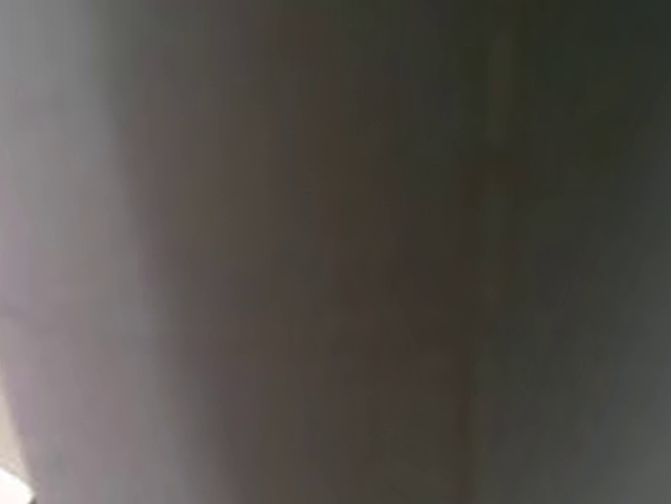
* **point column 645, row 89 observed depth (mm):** 47
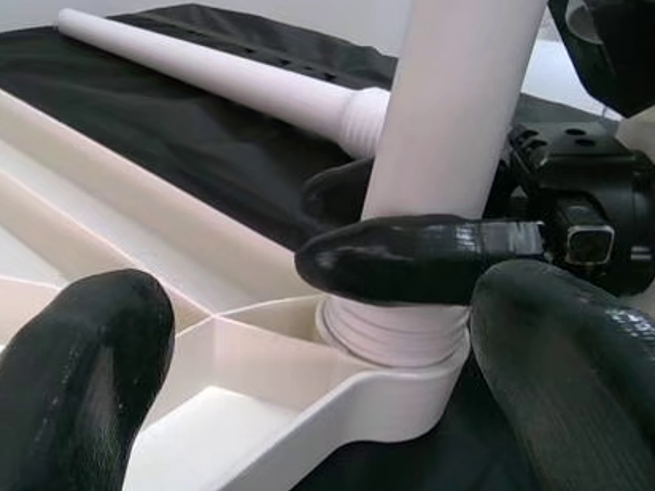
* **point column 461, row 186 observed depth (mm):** 204
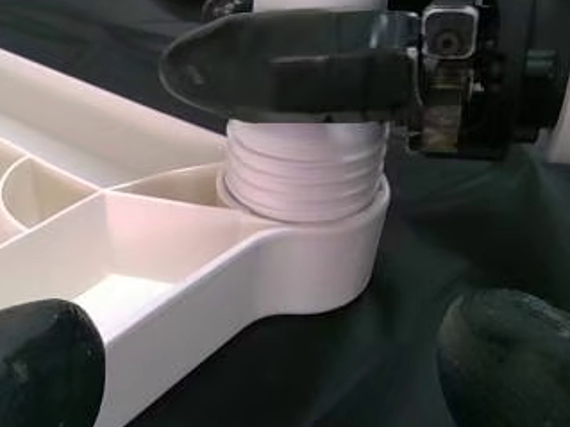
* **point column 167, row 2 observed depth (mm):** 484
